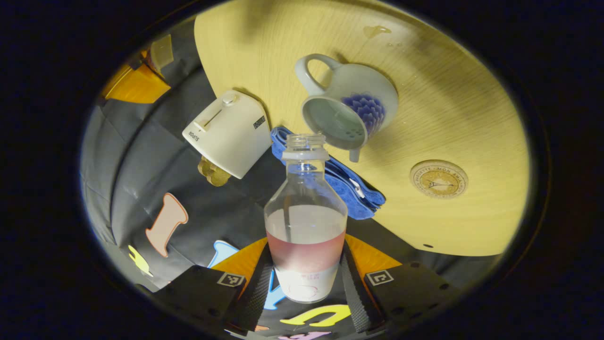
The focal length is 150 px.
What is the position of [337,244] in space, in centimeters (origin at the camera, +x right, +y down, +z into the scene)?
(2.4, 5.5, 9.3)

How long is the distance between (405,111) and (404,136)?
0.043m

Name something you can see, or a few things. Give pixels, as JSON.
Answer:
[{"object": "tilted water bottle", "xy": [305, 222]}, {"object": "open teapot", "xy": [351, 111]}]

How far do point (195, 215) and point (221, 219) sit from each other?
110 millimetres

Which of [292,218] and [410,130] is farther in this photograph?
[410,130]

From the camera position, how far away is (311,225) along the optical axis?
0.280 ft

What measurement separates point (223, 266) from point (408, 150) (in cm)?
24.6

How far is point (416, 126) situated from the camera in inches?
5.09

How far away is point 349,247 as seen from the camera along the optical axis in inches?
4.11

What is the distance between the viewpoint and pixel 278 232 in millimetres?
90

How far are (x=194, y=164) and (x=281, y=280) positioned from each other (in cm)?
54.3

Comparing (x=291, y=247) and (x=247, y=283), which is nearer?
(x=247, y=283)

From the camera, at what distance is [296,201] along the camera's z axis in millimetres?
90

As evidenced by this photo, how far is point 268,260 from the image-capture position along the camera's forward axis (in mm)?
101

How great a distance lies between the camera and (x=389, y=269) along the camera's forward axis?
6.1 cm

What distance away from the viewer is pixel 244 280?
0.061 m

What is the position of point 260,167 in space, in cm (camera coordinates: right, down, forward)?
(-14.9, -2.8, 51.5)

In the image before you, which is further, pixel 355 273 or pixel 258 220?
pixel 258 220
